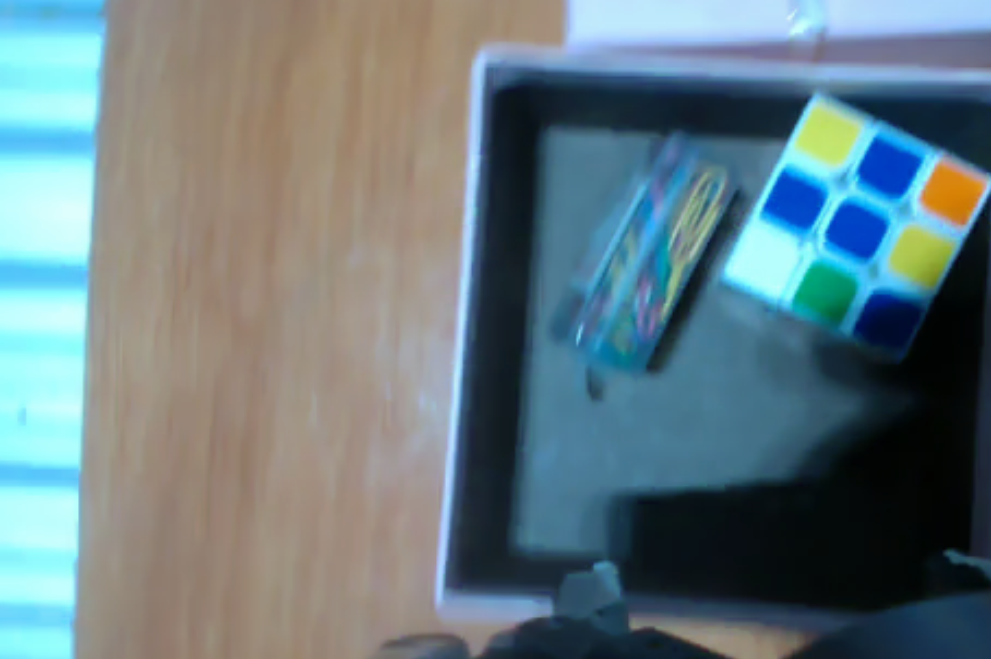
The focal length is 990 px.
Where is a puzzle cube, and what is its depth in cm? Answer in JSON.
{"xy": [869, 206], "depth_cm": 27.2}
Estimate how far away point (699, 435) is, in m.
0.330
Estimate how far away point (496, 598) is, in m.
0.257
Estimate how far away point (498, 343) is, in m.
0.302
